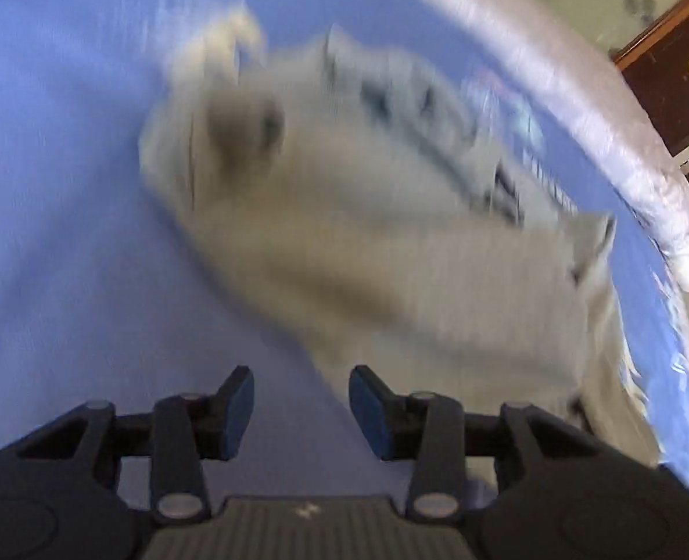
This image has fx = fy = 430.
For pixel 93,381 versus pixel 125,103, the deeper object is pixel 125,103.
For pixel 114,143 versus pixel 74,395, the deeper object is pixel 114,143.
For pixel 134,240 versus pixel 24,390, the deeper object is pixel 134,240.
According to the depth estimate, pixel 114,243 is 17 centimetres from the camera.
